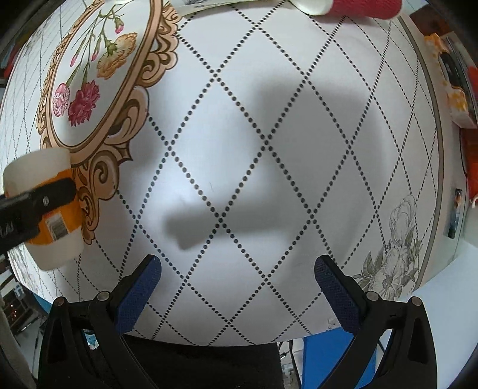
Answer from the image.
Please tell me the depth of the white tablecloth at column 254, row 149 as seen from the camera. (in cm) 11.6 cm
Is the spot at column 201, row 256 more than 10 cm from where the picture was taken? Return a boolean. true
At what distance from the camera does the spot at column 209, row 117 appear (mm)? 111 mm
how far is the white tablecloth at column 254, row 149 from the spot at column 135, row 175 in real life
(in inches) 3.4 in
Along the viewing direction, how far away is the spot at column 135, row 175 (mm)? 118 mm
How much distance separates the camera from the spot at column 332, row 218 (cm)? 13.0 cm
